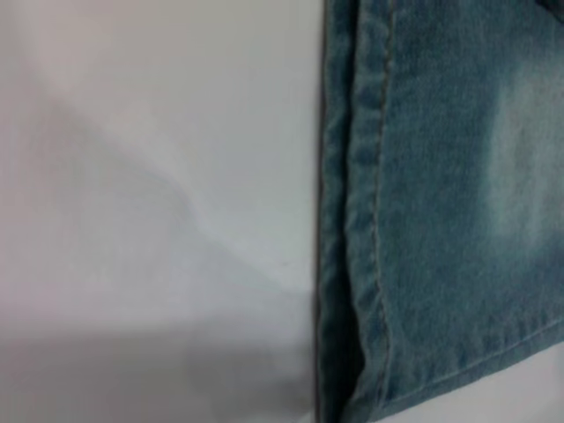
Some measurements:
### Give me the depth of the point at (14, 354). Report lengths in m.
~0.116 meters

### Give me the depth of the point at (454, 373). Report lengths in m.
~0.232 meters

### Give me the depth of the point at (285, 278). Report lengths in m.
~0.166 meters

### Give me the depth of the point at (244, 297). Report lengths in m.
~0.157 meters

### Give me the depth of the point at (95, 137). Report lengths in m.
~0.120 meters

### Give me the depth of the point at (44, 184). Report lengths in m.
~0.114 meters

